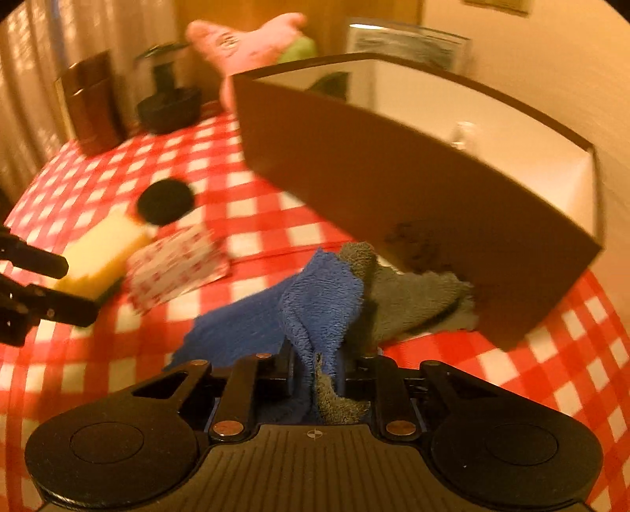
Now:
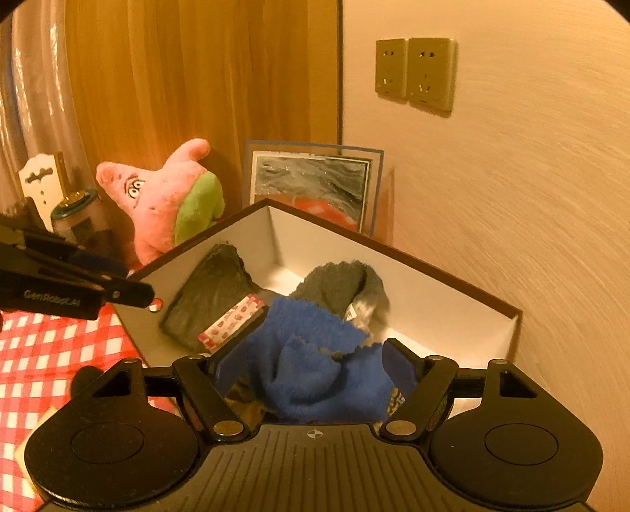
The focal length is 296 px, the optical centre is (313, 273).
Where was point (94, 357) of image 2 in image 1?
[170, 177]
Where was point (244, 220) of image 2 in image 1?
[350, 63]
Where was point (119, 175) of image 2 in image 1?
[213, 31]
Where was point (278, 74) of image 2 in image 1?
out of view
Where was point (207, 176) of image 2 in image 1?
[305, 38]
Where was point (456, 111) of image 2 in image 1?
[535, 13]
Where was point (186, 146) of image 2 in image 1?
[283, 16]
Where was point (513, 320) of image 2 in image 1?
[588, 153]
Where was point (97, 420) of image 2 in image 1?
on the gripper
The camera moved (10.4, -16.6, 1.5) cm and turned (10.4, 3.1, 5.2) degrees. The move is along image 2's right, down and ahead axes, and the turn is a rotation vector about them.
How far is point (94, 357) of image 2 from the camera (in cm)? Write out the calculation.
Match in image 1: (170, 177)
Lens distortion: too large to triangulate
Depth ≈ 32.5 cm
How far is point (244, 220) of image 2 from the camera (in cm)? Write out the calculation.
Match in image 1: (350, 63)
Lens distortion: too large to triangulate
Depth ≈ 37.5 cm
